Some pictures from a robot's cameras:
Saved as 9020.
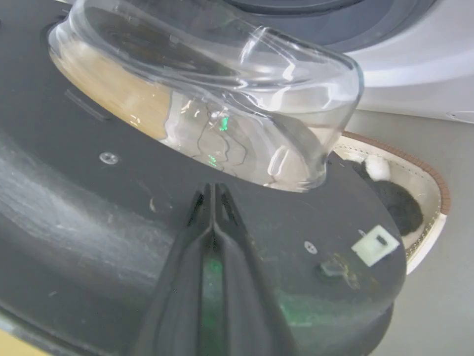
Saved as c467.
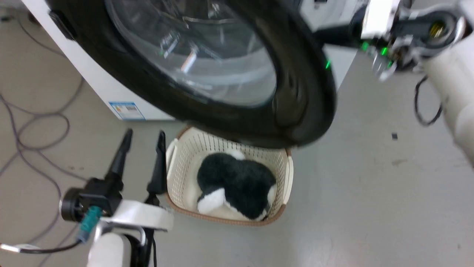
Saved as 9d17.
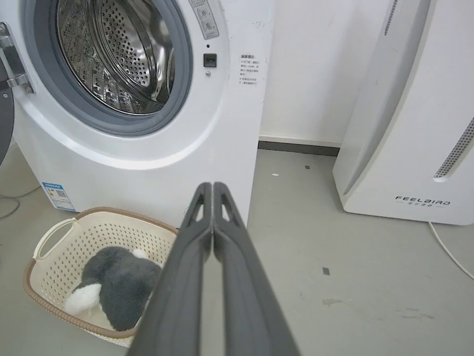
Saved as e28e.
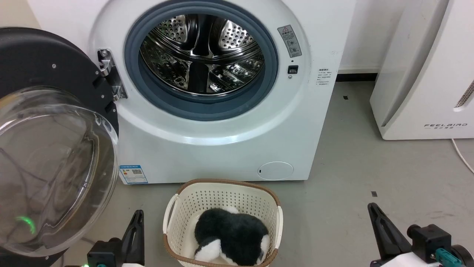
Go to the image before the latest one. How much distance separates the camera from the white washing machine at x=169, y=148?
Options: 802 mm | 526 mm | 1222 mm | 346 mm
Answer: 526 mm
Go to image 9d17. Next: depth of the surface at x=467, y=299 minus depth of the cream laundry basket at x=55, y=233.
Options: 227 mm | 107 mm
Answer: 107 mm
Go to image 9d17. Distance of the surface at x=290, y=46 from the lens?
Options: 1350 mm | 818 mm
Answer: 818 mm
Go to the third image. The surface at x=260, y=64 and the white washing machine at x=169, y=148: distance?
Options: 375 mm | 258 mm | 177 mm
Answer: 258 mm
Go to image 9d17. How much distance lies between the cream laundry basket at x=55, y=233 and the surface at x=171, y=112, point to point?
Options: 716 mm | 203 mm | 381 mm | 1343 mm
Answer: 381 mm
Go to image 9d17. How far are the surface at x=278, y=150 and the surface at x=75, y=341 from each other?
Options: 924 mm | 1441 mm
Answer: 924 mm
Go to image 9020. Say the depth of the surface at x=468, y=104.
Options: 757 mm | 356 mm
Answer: 356 mm
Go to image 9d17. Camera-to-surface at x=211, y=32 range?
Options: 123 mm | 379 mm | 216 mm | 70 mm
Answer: 379 mm
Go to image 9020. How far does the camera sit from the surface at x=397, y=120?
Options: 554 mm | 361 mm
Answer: 554 mm
